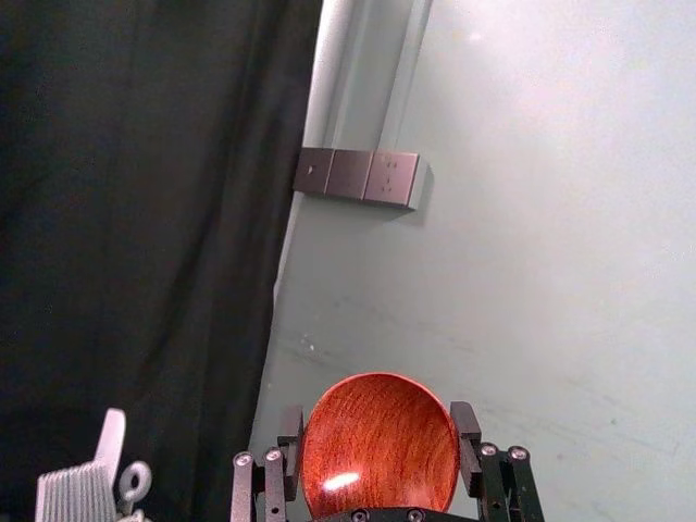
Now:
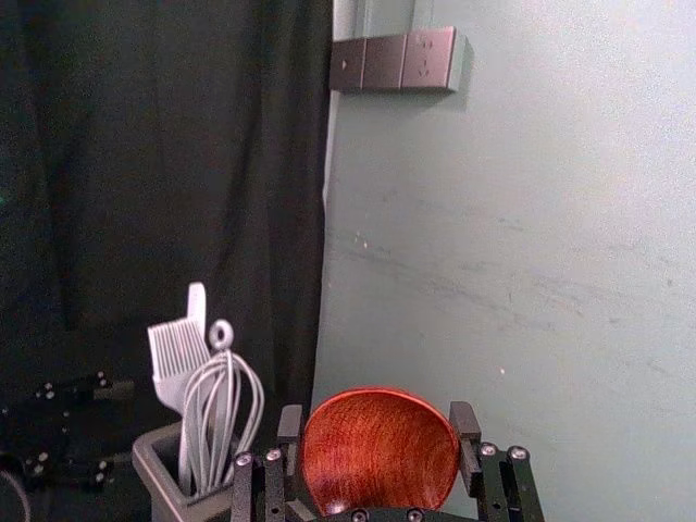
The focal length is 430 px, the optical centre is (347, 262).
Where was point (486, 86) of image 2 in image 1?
[444, 210]
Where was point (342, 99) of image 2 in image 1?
[304, 201]
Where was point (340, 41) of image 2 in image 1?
[309, 148]
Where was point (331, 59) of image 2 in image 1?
[298, 162]
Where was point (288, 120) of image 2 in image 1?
[249, 213]
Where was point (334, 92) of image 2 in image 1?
[297, 193]
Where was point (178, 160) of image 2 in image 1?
[127, 239]
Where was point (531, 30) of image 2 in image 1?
[487, 168]
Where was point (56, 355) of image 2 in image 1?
out of view
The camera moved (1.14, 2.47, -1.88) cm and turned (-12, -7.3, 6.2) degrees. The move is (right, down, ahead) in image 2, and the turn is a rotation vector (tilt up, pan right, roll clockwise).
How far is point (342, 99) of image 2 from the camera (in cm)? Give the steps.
Match in image 1: (304, 201)
Lens distortion: small
Without the rotation = (304, 201) rotated by (12, 7.3, -6.2) degrees = (347, 108)
Shift in y = 108 − 99 = 9 px, too small to triangulate
Estimated depth ≈ 85.7 cm
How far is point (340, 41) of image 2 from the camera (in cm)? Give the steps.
Match in image 1: (309, 148)
Lens distortion: small
Without the rotation = (309, 148) rotated by (12, 7.3, -6.2) degrees = (345, 48)
Shift in y = 48 − 41 = 7 px, too small to triangulate
Estimated depth ≈ 79.3 cm
